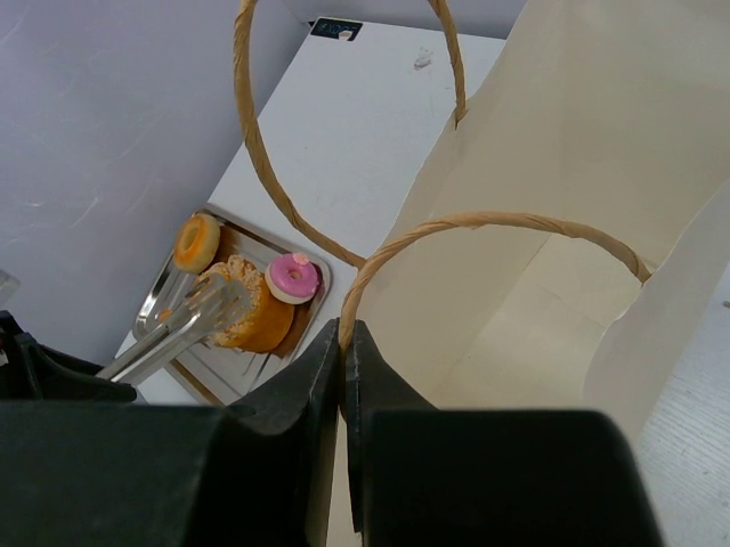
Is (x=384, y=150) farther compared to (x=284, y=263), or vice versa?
(x=384, y=150)

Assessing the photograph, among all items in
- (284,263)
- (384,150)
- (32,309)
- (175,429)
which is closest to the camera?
(175,429)

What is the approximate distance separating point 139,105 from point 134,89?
0.077 ft

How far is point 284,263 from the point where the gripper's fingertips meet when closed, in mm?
434

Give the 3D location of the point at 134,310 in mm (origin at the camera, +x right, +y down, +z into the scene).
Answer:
(-419, 55, 803)

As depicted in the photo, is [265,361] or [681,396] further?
[265,361]

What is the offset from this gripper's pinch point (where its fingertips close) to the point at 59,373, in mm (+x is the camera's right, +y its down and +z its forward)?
(-243, 59, 211)

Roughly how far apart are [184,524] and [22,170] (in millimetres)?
755

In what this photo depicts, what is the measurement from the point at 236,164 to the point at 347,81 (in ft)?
0.772

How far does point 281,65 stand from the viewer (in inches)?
32.30

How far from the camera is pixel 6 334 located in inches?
13.72

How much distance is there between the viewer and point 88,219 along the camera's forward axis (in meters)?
0.689

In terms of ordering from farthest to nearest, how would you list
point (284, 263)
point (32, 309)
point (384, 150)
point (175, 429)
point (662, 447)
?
point (32, 309) > point (384, 150) > point (284, 263) > point (662, 447) > point (175, 429)

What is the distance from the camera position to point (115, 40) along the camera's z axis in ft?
2.044

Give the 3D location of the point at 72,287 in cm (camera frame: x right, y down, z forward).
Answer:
(-47.1, 1.2, 71.2)

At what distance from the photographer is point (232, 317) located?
0.532 m

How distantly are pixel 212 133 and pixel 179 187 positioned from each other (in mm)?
110

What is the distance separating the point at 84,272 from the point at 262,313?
0.374 metres

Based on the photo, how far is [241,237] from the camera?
27.70 inches

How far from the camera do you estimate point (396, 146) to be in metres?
0.605

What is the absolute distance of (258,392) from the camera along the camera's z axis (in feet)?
0.282

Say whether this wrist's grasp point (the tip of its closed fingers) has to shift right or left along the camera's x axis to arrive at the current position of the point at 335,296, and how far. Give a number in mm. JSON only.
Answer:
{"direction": "left", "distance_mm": 32}

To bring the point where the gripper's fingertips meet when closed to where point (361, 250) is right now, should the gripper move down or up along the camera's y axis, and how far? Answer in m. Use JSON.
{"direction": "up", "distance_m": 0.056}

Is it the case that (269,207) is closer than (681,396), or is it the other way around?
(681,396)

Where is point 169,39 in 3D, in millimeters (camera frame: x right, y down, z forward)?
(-298, -366, 671)

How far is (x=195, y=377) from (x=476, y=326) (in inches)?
16.88

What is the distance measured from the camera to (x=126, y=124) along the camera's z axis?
2.213 ft
